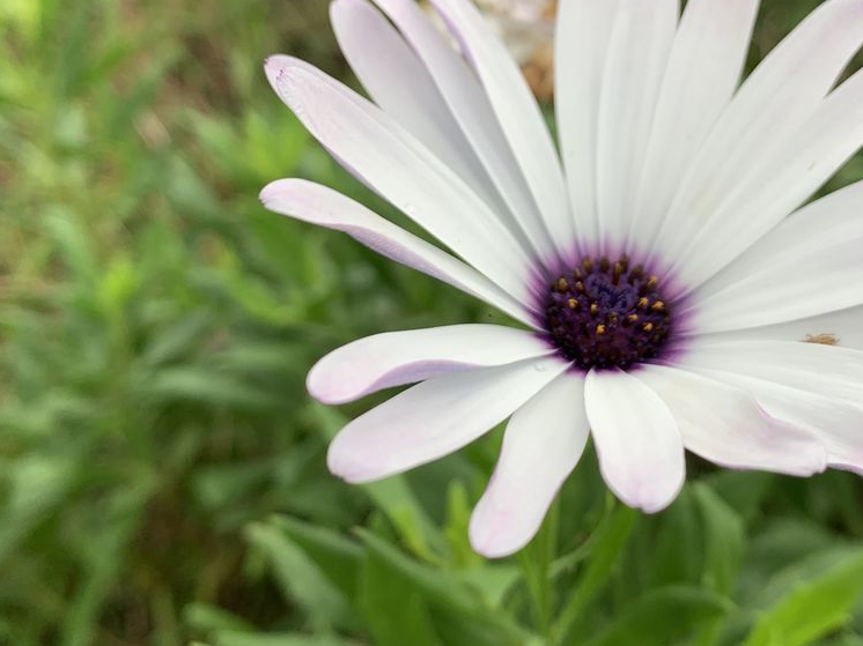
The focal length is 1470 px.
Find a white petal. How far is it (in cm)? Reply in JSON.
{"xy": [855, 266], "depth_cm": 10.8}
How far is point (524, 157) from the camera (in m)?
0.117
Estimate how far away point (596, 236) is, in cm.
12.7
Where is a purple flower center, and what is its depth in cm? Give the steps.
Pixel: (605, 313)
Edges: (540, 297), (669, 328)
Span in the image = √((669 − 540)² + (328 − 297)²) = 133 px
Actual span ≈ 1.1 cm
Depth = focal length × actual span ÷ span in the image = 1470 × 1.1 ÷ 133 = 12.2 cm
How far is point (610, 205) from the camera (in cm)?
12.6
